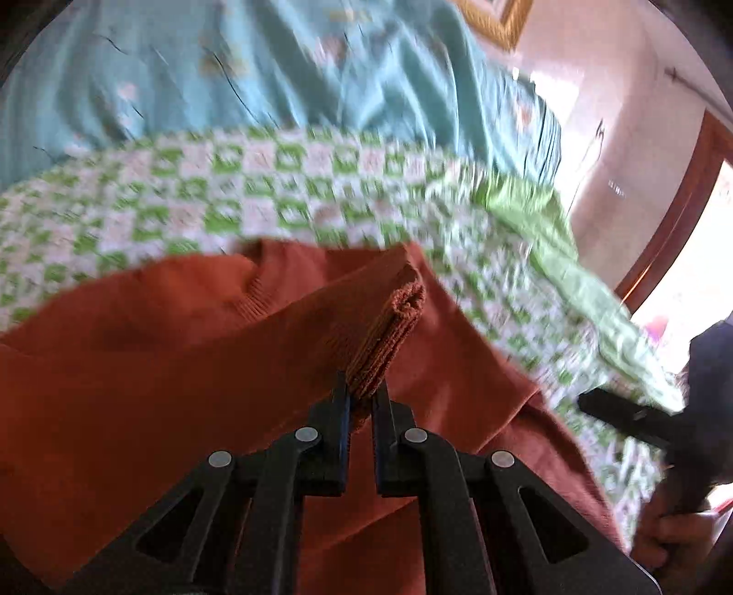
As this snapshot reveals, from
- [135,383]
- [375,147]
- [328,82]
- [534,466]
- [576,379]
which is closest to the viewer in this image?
[135,383]

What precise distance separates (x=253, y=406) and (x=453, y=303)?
0.205 m

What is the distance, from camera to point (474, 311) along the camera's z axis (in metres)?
0.294

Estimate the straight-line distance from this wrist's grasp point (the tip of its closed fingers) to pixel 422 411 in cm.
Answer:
9.2

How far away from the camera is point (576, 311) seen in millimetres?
360

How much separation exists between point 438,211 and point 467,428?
320 millimetres

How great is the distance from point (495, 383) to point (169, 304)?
27.1cm

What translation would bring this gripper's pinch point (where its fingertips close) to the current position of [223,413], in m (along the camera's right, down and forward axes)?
(-0.081, 0.029, 0.015)

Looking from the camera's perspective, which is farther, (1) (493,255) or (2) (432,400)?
(1) (493,255)

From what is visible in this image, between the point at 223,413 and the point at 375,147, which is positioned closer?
the point at 223,413

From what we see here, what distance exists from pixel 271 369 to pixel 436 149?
44.9 cm

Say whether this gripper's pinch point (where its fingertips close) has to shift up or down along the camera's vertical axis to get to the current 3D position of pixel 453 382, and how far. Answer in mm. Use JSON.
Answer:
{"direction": "down", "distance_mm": 26}

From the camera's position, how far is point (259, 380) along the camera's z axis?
15.5 centimetres

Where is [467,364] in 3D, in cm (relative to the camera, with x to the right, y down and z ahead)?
(9.1, 4.8, 22.6)

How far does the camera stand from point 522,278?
36.9 cm

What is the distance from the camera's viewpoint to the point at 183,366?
16.4 centimetres

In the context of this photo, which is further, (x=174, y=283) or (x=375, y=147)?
(x=375, y=147)

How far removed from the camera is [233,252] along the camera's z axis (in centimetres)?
25.2

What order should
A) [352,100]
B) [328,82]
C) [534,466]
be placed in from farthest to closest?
[352,100], [328,82], [534,466]

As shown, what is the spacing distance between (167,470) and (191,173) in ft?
0.992

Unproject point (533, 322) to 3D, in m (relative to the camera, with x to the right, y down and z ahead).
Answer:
(0.217, 0.019, 0.308)

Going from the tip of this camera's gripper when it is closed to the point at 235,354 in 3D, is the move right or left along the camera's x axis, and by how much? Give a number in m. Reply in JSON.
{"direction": "left", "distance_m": 0.081}

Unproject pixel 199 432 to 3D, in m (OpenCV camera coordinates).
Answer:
(-0.098, 0.076, 0.140)

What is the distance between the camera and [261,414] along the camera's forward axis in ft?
0.474

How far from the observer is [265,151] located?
0.305 meters

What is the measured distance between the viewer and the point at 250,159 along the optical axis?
0.298 metres

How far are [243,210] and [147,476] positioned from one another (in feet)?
0.861
